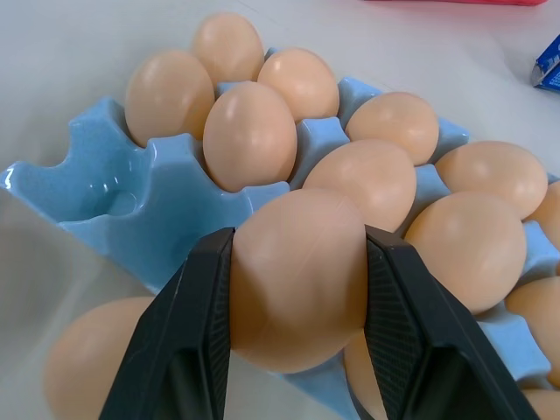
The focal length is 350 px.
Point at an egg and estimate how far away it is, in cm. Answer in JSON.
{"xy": [298, 277], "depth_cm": 7.6}
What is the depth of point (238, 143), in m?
0.135
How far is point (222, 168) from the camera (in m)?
0.140
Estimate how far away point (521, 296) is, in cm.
13.6
